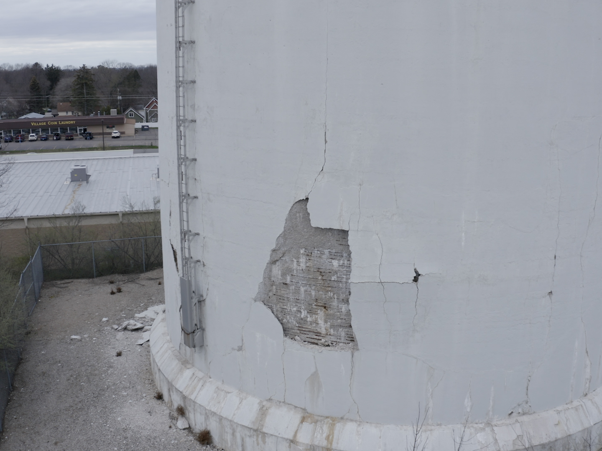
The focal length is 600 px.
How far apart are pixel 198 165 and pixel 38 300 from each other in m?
11.5

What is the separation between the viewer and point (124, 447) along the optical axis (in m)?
11.4

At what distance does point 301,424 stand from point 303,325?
1.76 meters

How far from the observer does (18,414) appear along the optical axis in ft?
41.7

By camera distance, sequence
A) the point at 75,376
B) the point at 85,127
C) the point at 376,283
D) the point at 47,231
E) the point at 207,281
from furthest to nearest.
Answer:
the point at 85,127 > the point at 47,231 > the point at 75,376 > the point at 207,281 > the point at 376,283

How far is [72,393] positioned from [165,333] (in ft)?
7.83

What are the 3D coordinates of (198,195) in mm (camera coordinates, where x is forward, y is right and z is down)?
(11068, -1894, -553)

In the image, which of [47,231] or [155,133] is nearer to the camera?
[47,231]

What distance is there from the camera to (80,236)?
974 inches

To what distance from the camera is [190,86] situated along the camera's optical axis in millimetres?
10843

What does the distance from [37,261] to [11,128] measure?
5758 centimetres

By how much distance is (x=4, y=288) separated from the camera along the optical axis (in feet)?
51.8

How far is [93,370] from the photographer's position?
14.5m

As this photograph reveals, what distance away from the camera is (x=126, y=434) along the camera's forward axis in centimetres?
1183

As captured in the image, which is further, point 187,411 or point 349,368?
point 187,411

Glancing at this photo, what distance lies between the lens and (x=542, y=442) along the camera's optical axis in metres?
10.0

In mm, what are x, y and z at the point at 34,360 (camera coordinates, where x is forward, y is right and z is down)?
(15140, -6727, 3415)

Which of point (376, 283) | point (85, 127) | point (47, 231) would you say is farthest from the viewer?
point (85, 127)

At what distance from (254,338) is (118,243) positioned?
14.6 meters

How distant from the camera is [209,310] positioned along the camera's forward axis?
37.5ft

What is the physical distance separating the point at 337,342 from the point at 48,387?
7.70 meters

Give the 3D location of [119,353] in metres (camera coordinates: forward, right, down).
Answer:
(15.29, -4.64, 3.26)
